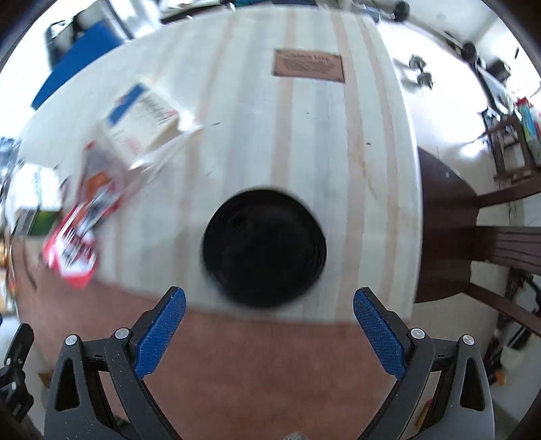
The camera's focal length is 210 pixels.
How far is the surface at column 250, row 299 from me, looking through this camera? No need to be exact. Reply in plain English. Along the camera's viewing axis, the surface at column 250, row 299 is 172 millimetres out.
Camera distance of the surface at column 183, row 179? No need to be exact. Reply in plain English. From the viewpoint of this photo, the surface at column 183, row 179 is 185 millimetres away.
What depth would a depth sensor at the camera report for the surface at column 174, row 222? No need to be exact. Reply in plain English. The surface at column 174, row 222 has a depth from the camera of 185 millimetres.
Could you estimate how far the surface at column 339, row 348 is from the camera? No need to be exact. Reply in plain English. The camera's distance to the surface at column 339, row 348 comes out to 170 millimetres.
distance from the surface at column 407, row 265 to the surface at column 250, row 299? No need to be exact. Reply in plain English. Going straight from the surface at column 407, row 265 to the surface at column 250, row 299 covers 151 millimetres.
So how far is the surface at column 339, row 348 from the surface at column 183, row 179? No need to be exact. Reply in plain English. Taking depth into account, the surface at column 339, row 348 and the surface at column 183, row 179 are 221 millimetres apart.
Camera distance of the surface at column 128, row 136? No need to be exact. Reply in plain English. Looking through the camera, the surface at column 128, row 136 is about 184 millimetres away.
